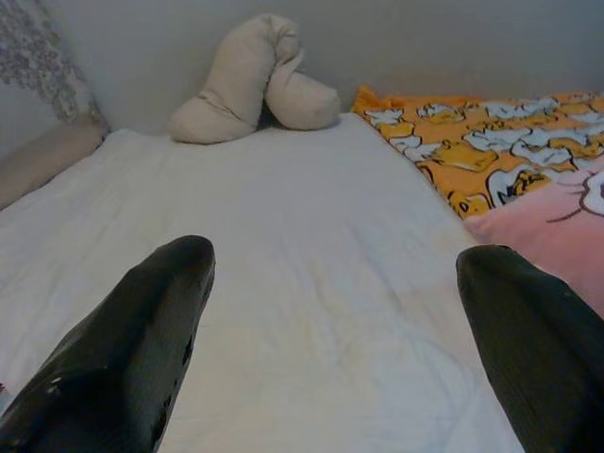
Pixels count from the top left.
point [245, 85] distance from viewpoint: 1074 millimetres.
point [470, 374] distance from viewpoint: 335 millimetres.
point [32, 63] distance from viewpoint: 1016 millimetres.
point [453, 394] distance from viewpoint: 319 millimetres.
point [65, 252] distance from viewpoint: 590 millimetres.
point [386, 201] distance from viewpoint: 664 millimetres.
